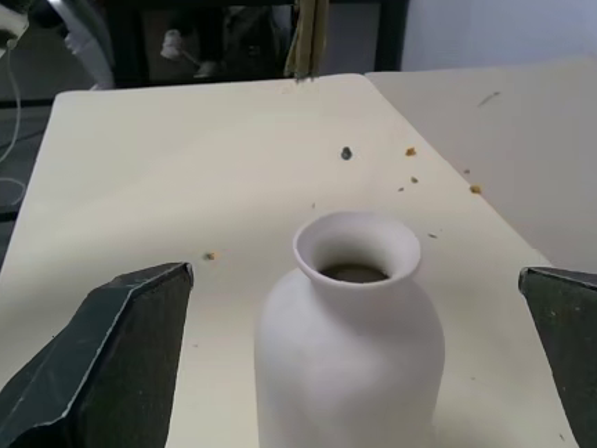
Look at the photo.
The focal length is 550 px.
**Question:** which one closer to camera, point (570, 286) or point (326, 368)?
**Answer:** point (570, 286)

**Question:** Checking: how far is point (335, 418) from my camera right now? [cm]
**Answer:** 19.6 centimeters

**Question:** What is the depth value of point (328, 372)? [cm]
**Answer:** 19.2 centimeters

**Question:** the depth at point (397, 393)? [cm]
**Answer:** 19.5 centimeters

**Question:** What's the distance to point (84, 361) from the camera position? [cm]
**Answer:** 6.5 centimeters

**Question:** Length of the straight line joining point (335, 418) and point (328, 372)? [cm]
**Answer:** 1.8 centimeters

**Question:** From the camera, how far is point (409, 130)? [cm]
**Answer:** 62.0 centimeters

